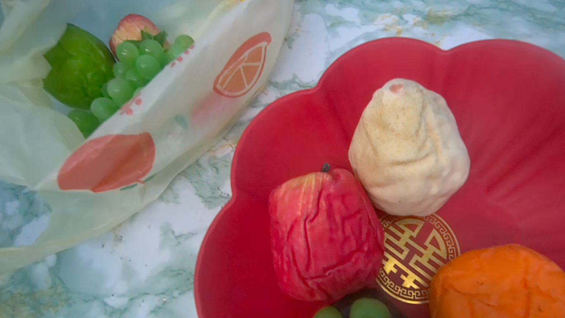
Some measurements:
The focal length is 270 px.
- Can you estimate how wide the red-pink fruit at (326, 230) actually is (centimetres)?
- Best guess: 6.1 cm.
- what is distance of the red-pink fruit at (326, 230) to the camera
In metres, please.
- About 0.138 m.
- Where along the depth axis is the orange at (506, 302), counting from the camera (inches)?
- It's 4.8 in away.
